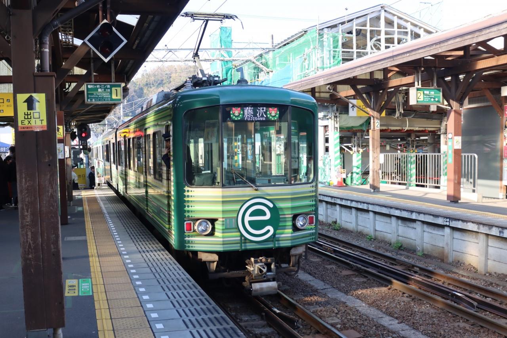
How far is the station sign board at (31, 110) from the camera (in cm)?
375.0
